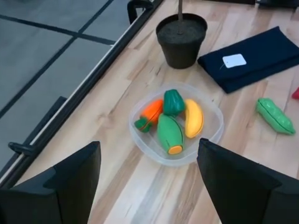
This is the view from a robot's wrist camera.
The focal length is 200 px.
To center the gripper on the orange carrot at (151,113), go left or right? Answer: right
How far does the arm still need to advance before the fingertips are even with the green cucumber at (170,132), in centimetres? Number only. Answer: 26.5
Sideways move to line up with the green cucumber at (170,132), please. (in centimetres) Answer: right 7.0
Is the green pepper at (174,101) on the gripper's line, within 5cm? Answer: no
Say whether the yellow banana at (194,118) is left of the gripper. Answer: no
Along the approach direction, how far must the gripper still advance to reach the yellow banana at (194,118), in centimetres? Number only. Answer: 29.2
